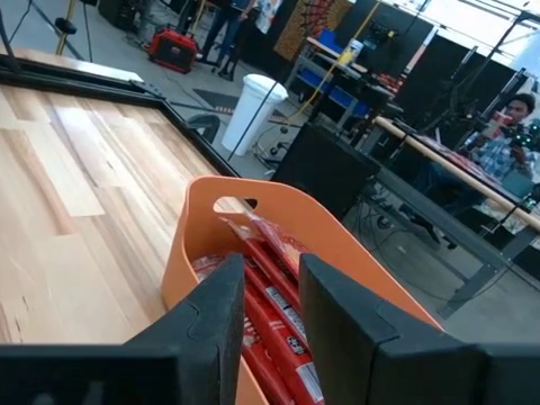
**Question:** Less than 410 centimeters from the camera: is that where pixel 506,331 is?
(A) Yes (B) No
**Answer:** A

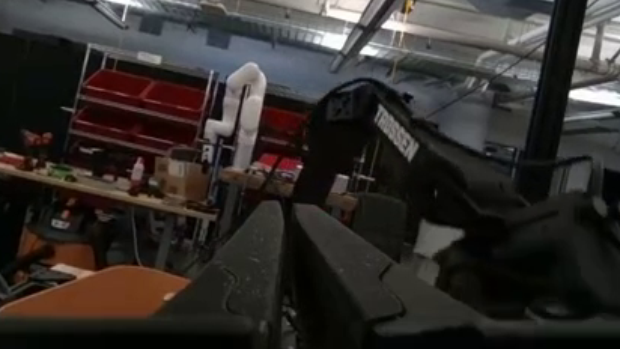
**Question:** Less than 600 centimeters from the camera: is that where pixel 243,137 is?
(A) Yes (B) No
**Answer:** A

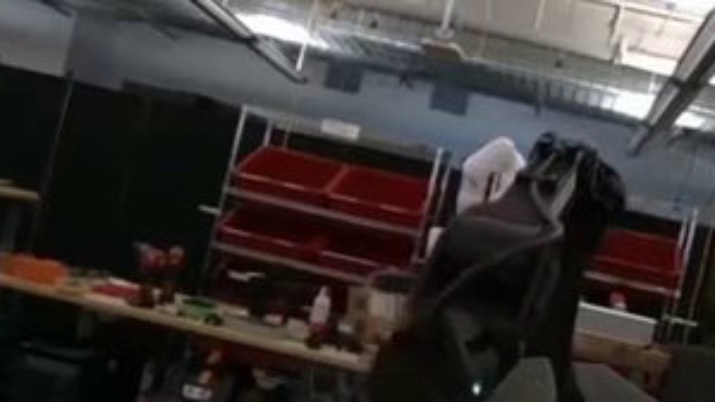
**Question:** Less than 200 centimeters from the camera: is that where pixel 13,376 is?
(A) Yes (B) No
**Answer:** B

